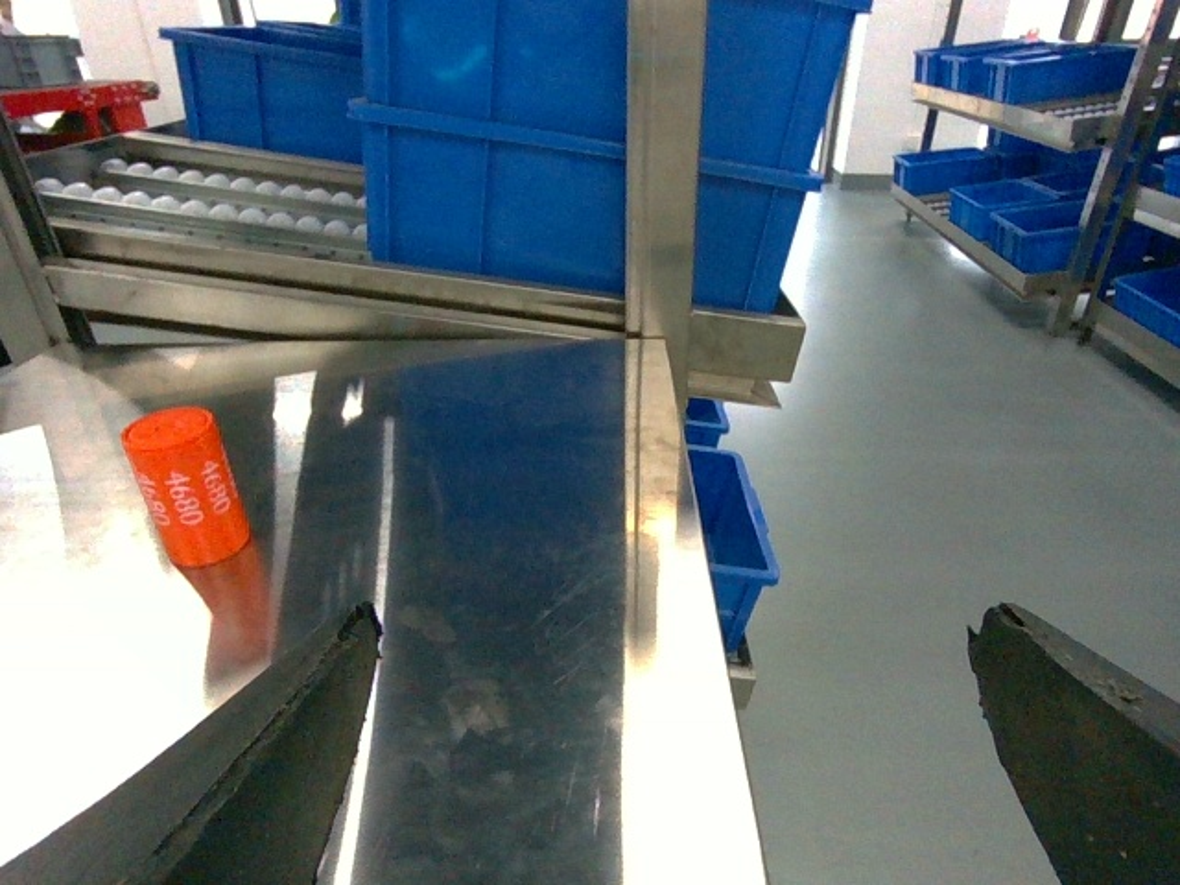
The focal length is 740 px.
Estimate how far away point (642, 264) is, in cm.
69.8
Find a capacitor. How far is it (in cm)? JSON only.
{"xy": [187, 487], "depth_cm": 40.4}
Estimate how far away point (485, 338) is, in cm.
75.8
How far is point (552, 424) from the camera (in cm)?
59.2
